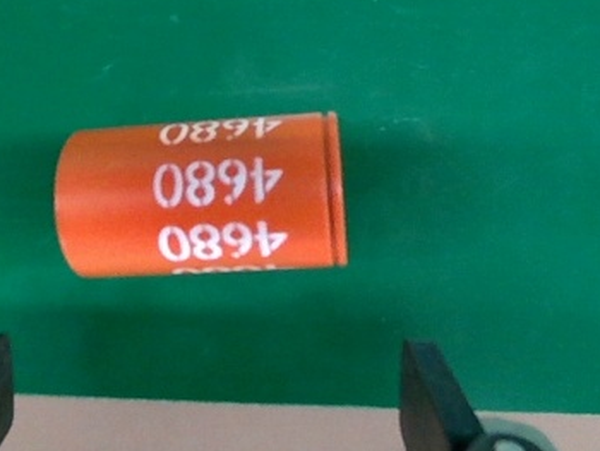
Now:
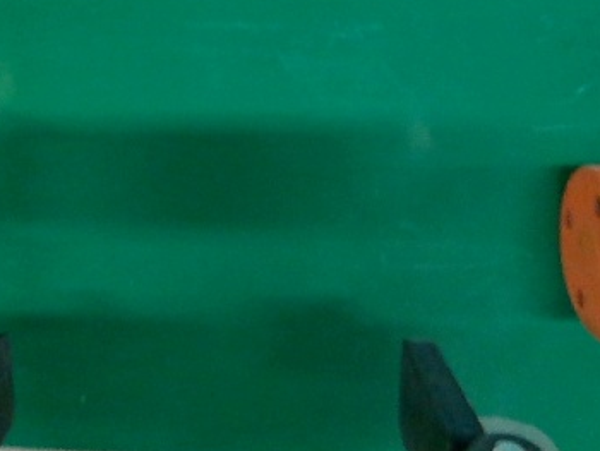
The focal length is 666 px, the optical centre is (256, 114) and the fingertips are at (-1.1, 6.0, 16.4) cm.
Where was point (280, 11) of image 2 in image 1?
[206, 2]
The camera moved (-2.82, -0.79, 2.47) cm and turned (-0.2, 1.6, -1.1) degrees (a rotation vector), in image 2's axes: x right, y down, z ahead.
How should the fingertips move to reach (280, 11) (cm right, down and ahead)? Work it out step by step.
Same point in image 1: (206, 2)
Lens distortion: small
Corrected for the turn = (206, 2) rotated by (0.2, -1.6, 1.1) degrees = (189, -2)
Shift in x = 189 − 280 = -91 px
Pixels from centre = 189 − 256 = -67 px
Depth = (focal length × move right − pixels from centre × move ahead) ÷ shift = (666 × (-2.82) − (-67) × 2.47) ÷ (-91) = (-1878.12 − (-165.49)) ÷ (-91) = -1712.63 ÷ (-91) = 18.8 cm
Right of the camera = (x − centre x) × depth ÷ focal length = (280 − 256) × 18.8 ÷ 666 = 0.7 cm
Down from the camera = (y − centre y) × depth ÷ focal length = (11 − 114) × 18.8 ÷ 666 = -2.9 cm
Offset = (right, down, depth) − fingertips = (0.7, -2.9, 18.8) − (-1.1, 6.0, 16.4) = (1.8, -8.9, 2.4) cm
Would closing now pinch that exact spot? no
